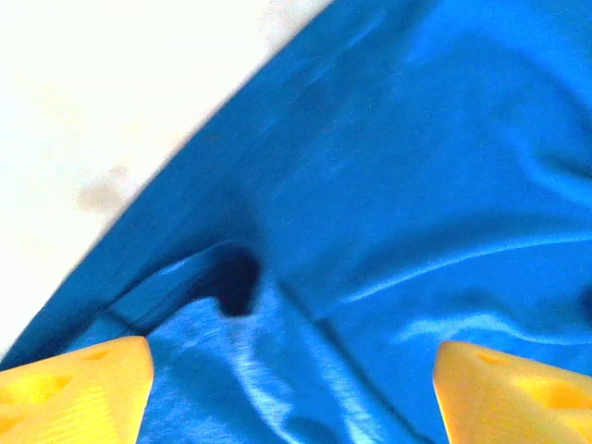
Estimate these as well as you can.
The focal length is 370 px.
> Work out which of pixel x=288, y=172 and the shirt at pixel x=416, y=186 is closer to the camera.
pixel x=288, y=172
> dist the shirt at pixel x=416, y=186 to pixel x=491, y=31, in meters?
0.081 meters
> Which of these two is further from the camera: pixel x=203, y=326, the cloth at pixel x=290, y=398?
the cloth at pixel x=290, y=398
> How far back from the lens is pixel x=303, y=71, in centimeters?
13.6 centimeters
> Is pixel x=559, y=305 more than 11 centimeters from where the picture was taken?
yes
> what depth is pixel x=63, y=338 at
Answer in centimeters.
12.6 centimeters
